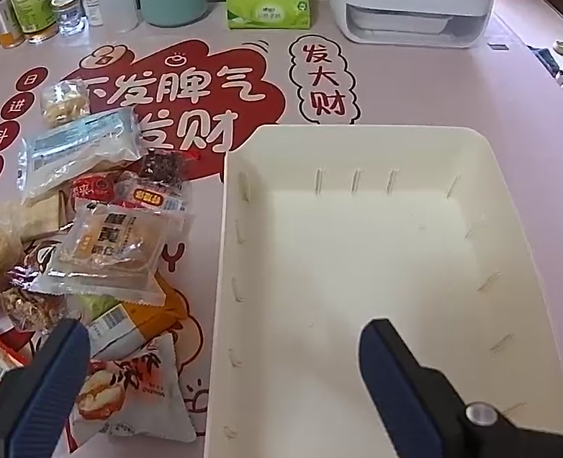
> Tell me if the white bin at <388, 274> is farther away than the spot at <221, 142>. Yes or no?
no
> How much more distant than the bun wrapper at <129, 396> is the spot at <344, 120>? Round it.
~24 cm
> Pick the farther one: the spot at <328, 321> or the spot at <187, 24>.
the spot at <187, 24>
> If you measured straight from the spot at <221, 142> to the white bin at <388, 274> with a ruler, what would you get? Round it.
~24 cm
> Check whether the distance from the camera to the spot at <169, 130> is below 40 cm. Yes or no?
no
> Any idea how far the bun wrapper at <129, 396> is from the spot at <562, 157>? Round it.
~57 cm
